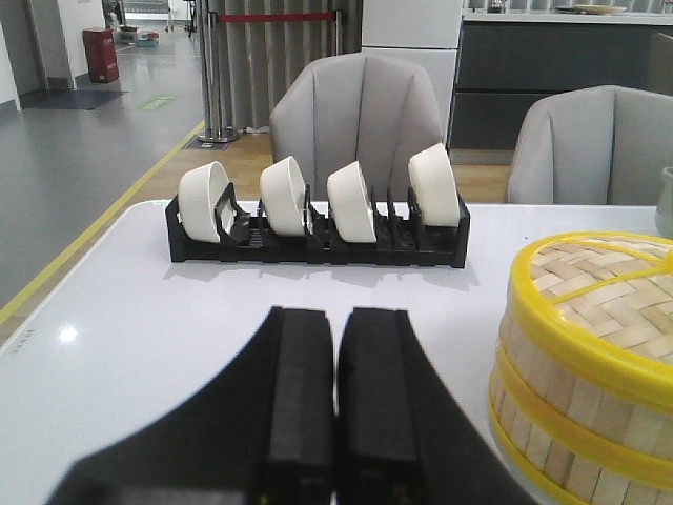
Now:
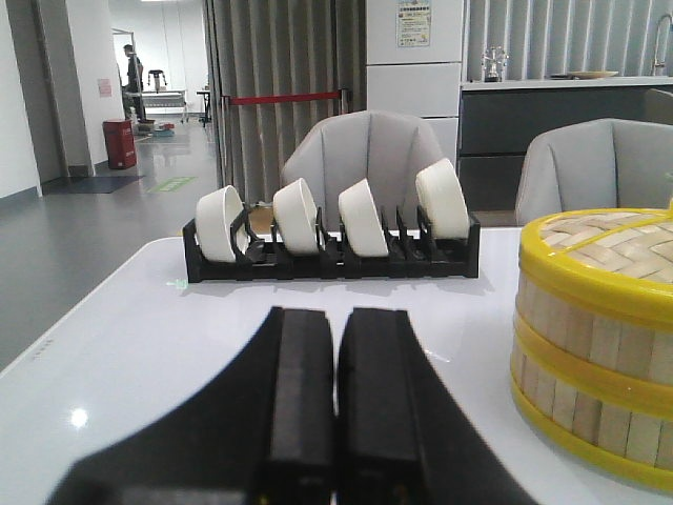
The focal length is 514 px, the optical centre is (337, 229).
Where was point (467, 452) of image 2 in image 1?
on the gripper
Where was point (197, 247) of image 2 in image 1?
[180, 226]
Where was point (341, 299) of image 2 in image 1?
[327, 287]
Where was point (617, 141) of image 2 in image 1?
[618, 112]
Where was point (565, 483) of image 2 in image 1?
out of view
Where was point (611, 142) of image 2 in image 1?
[611, 113]
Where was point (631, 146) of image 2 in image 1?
[631, 119]
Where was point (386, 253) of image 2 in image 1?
[373, 239]
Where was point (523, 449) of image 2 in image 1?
hidden
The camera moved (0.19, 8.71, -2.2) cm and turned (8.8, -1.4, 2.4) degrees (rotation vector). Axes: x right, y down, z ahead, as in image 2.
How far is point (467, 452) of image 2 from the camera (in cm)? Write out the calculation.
Same point in image 1: it moves with the camera, so can't triangulate
Depth ≈ 8.2 cm
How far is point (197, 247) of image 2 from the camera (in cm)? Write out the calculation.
Same point in image 1: (180, 226)
Lens distortion: small
Without the rotation = (180, 226) rotated by (-8.8, 1.4, -2.4) degrees = (194, 312)
Parallax in y = 312 - 247 = 65 px
Pixels from centre = 312 - 229 = 83 px
Depth = (focal length * move down - pixels from centre * move ahead) / parallax = (514 * 8.71 - 83 * (-2.2)) / 65 = (4476.94 - (-182.6)) / 65 = 4659.54 / 65 = 71.7 cm
